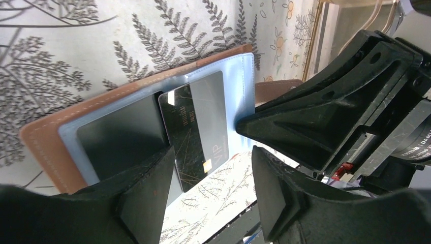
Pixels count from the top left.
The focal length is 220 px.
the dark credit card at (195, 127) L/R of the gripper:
left
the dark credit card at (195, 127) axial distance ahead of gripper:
2.0 centimeters
